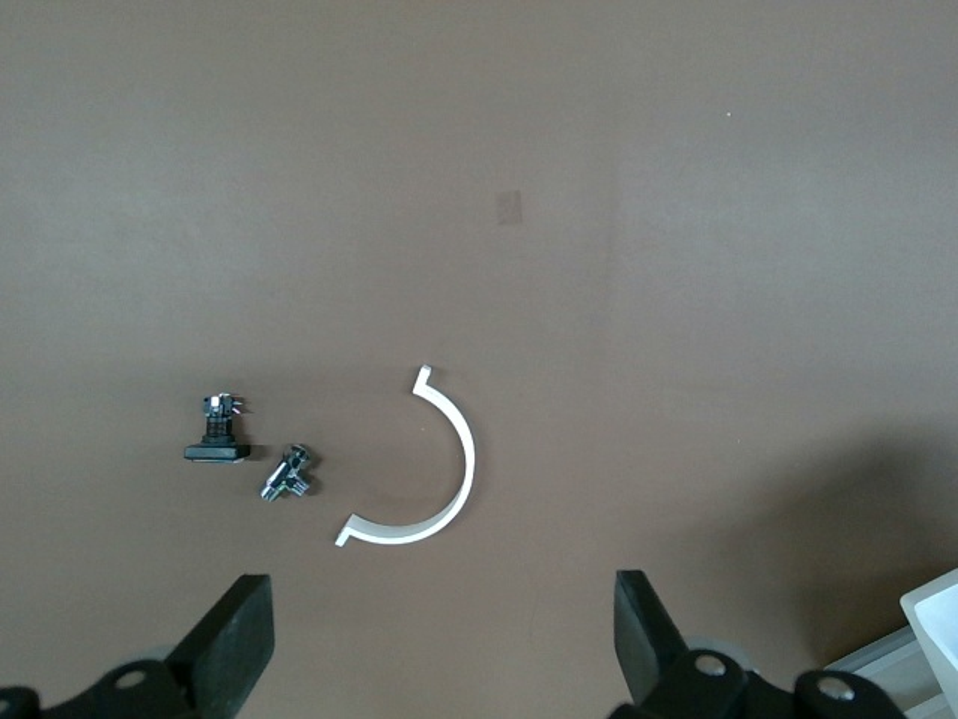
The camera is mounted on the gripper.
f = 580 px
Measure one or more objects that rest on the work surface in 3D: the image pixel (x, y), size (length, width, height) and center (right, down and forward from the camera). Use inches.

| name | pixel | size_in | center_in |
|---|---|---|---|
| small metal connector | [286, 477] | [2.4, 1.4, 0.7] | [-7.1, 4.5, 22.2] |

